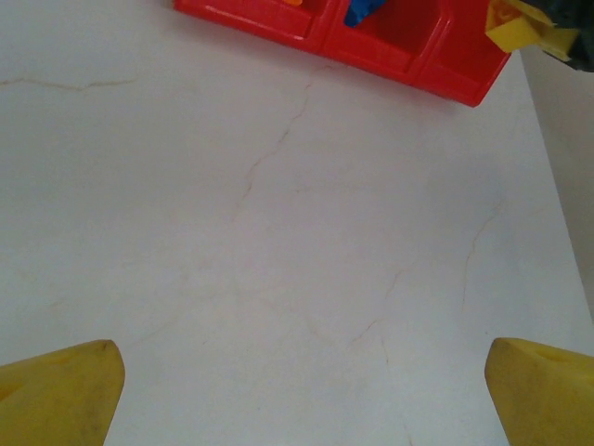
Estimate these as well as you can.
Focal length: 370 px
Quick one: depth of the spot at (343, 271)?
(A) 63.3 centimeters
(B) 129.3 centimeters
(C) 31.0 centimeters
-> C
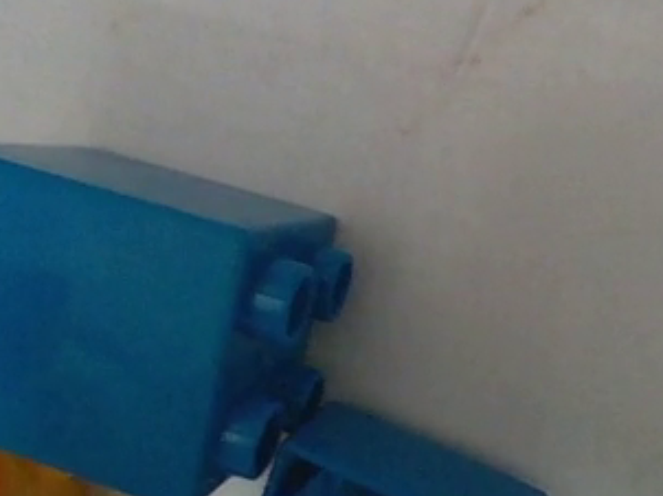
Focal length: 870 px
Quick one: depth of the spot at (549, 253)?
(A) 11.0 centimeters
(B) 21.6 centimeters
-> A
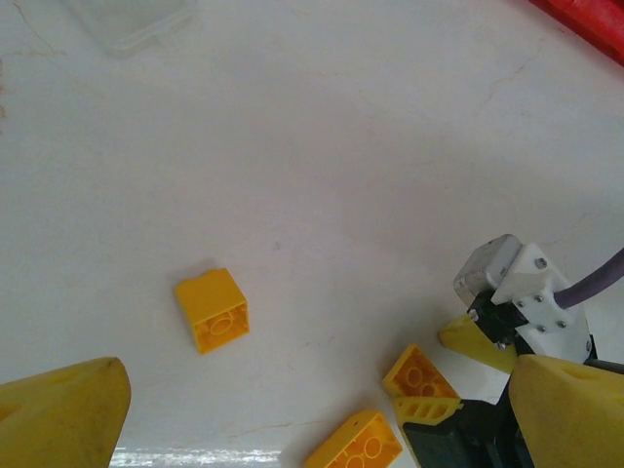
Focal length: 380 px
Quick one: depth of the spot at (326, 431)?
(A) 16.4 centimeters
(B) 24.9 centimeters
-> B
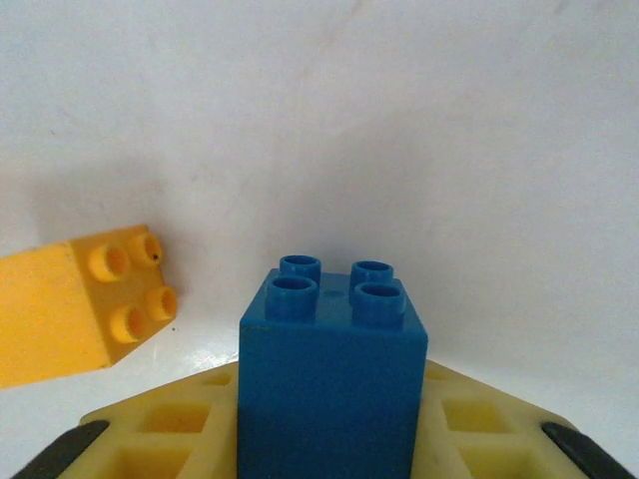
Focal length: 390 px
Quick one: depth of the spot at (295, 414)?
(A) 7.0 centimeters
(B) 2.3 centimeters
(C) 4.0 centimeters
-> A
